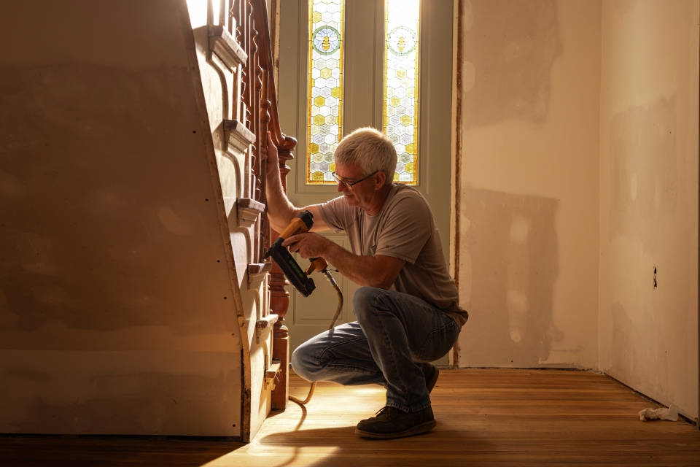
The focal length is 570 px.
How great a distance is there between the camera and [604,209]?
3188 mm

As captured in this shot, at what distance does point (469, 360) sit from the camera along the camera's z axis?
3.24 m

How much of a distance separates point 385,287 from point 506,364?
1.67 m

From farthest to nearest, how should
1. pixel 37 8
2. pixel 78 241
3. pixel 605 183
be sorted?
pixel 605 183
pixel 78 241
pixel 37 8

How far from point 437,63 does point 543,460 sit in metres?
2.39

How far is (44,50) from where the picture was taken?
124 centimetres

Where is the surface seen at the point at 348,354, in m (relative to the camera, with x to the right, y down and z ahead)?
(0.00, 0.43, 2.00)

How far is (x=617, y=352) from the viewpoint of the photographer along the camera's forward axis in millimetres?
2955

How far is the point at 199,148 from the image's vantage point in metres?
1.36

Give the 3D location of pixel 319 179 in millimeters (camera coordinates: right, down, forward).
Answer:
(-184, -323, 3381)

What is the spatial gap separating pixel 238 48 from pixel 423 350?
44.2 inches

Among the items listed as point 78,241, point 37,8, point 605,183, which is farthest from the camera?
point 605,183

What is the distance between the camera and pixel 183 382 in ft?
5.75

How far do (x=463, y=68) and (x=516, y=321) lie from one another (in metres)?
1.49

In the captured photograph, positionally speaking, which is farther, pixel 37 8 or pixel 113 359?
pixel 113 359

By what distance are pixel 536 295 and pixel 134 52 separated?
2632mm

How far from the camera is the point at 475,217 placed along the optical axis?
326cm

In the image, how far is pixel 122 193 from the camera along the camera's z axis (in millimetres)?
1441

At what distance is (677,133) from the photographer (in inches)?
91.7

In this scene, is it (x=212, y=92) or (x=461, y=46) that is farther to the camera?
(x=461, y=46)

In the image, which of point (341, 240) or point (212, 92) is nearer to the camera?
point (212, 92)

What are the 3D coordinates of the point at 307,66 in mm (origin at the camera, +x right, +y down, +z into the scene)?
(-253, -988, 3369)

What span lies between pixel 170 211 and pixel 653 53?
2295 millimetres
